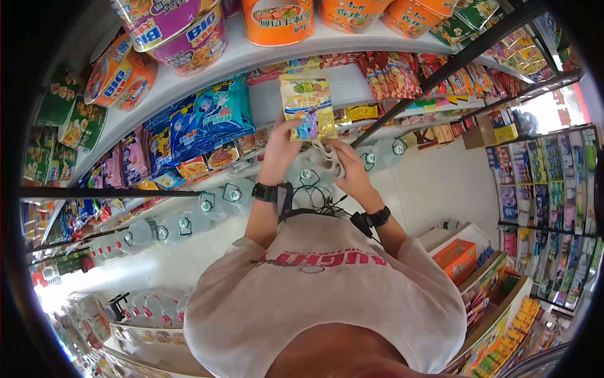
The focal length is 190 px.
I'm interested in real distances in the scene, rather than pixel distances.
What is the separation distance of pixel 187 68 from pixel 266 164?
0.830ft

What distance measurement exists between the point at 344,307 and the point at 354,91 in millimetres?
611

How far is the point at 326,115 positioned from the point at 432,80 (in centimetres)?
38.1

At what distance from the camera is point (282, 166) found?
0.404m

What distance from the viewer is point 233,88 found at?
0.396 meters

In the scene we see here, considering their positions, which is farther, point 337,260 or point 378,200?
point 378,200

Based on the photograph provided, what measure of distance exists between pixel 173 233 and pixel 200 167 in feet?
3.156

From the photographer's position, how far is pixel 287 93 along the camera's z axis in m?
0.383

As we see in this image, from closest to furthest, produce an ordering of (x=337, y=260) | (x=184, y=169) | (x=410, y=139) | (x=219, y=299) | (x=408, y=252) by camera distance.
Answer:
1. (x=219, y=299)
2. (x=337, y=260)
3. (x=408, y=252)
4. (x=184, y=169)
5. (x=410, y=139)

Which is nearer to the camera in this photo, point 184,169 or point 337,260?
point 337,260

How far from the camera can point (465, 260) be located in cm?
103.0

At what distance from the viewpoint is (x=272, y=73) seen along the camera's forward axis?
1.615 ft

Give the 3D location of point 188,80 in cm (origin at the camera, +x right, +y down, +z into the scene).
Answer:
(-21.3, -19.0, 22.9)

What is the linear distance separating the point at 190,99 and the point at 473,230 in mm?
2027

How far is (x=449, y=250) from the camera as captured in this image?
111.6 centimetres

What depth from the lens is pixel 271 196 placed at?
413mm

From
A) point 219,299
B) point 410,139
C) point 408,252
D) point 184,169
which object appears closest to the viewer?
point 219,299

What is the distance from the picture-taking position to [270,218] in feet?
1.406

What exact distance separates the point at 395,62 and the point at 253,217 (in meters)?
0.610

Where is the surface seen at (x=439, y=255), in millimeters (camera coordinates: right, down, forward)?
(886, 445, 1125)

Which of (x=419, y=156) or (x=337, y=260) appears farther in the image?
(x=419, y=156)

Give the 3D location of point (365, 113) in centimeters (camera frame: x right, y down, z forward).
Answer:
(23.8, -38.4, 84.9)

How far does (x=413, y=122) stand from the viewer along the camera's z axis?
1.173 meters
